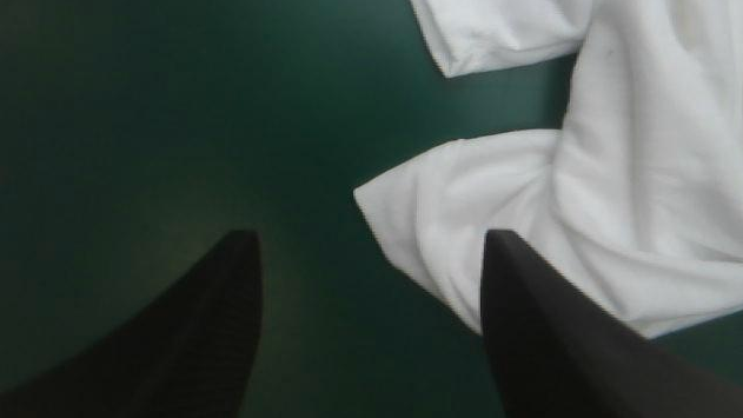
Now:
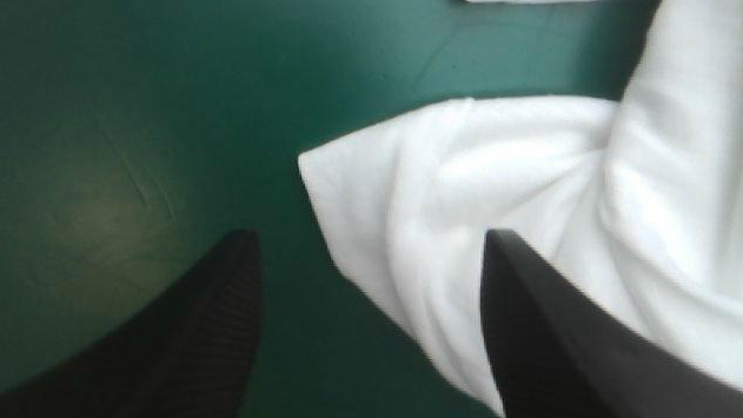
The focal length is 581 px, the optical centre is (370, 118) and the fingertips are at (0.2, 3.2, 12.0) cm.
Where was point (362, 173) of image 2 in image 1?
[396, 197]
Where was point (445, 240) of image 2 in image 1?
[456, 236]
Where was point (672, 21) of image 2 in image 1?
[583, 74]
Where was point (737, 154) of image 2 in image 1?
[632, 157]
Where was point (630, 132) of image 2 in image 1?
[566, 150]
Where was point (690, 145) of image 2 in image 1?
[602, 155]
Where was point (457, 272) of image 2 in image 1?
[467, 255]
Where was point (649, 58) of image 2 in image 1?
[572, 99]
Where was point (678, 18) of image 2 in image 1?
[586, 71]
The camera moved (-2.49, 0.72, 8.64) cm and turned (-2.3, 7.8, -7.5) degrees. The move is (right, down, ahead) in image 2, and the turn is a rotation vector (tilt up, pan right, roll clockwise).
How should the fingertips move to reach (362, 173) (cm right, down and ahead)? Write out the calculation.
Match in image 1: (396, 197)
Lens distortion: small
Without the rotation = (396, 197) rotated by (2.3, -7.8, 7.5) degrees = (308, 171)
Shift in x = 308 − 362 = -54 px
Pixels from centre = 308 − 370 = -62 px
Depth = (focal length × move right − pixels from centre × move ahead) ÷ shift = (581 × (-2.49) − (-62) × 8.64) ÷ (-54) = (-1446.69 − (-535.68)) ÷ (-54) = -911.01 ÷ (-54) = 16.9 cm
Right of the camera = (x − centre x) × depth ÷ focal length = (362 − 370) × 16.9 ÷ 581 = -0.2 cm
Down from the camera = (y − centre y) × depth ÷ focal length = (173 − 118) × 16.9 ÷ 581 = 1.6 cm
From the fingertips = (right, down, depth) − fingertips = (-0.2, 1.6, 16.9) − (0.2, 3.2, 12.0) = (-0.4, -1.6, 4.9) cm
Between the fingers? no
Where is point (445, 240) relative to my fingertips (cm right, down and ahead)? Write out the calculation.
Match in image 1: (456, 236)
Lens distortion: small
Without the rotation = (456, 236) rotated by (2.3, -7.8, 7.5) degrees = (362, 216)
Shift in x = 362 − 445 = -83 px
Pixels from centre = 362 − 370 = -8 px
Depth = (focal length × move right − pixels from centre × move ahead) ÷ shift = (581 × (-2.49) − (-8) × 8.64) ÷ (-83) = (-1446.69 − (-69.12)) ÷ (-83) = -1377.57 ÷ (-83) = 16.6 cm
Right of the camera = (x − centre x) × depth ÷ focal length = (445 − 370) × 16.6 ÷ 581 = 2.1 cm
Down from the camera = (y − centre y) × depth ÷ focal length = (240 − 118) × 16.6 ÷ 581 = 3.5 cm
From the fingertips = (right, down, depth) − fingertips = (2.1, 3.5, 16.6) − (0.2, 3.2, 12.0) = (1.9, 0.3, 4.6) cm
Between the fingers? no
